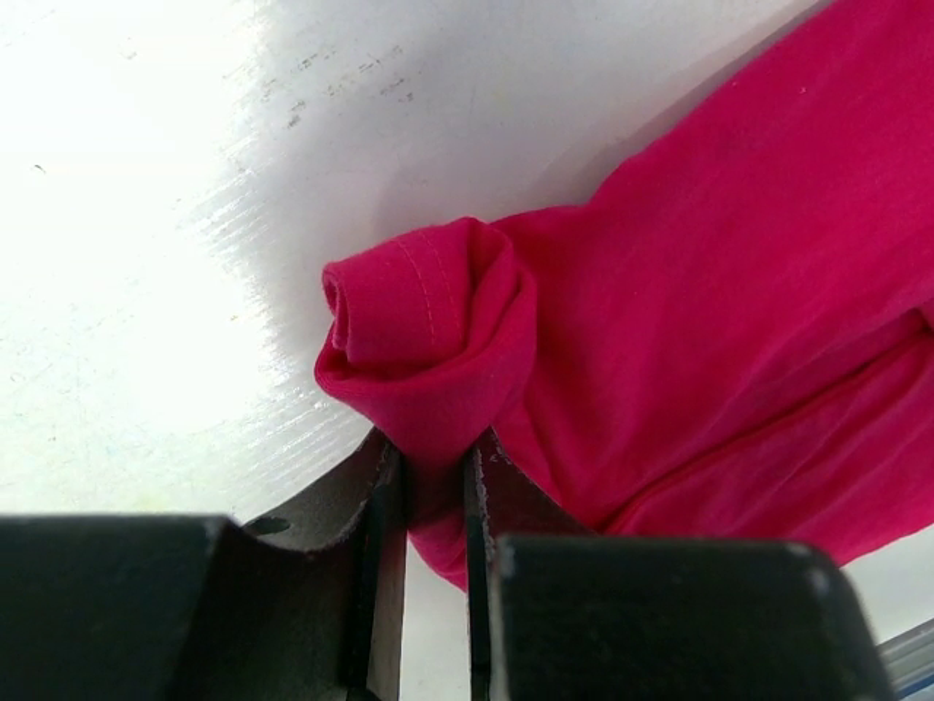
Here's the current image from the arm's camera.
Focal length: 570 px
Operator: How far the fingers are from the red cloth seen at (695, 349)? Reply in plain English.
Robot: The red cloth seen at (695, 349) sits 0.075 m from the gripper's fingertips.
